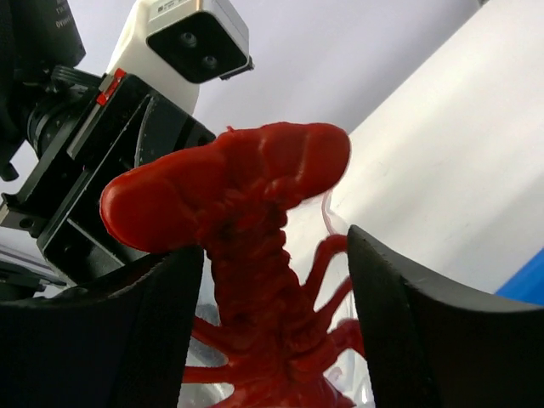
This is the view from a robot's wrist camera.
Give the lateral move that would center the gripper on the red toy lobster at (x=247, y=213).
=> Best guess: 8 millimetres left.
